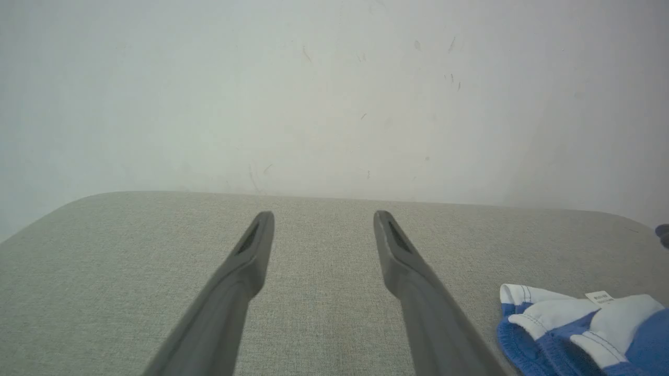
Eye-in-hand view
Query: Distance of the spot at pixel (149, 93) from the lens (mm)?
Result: The camera is 491mm from the spot at pixel (149, 93).
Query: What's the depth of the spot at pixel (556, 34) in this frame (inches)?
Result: 17.6in, roughly.
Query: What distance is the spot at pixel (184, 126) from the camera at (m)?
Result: Somewhere near 0.524m.
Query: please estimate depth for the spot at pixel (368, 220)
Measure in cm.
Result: 37.9cm, roughly.
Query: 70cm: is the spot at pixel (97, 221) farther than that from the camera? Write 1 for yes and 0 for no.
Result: 0
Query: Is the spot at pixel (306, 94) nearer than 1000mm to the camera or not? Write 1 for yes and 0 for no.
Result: 1
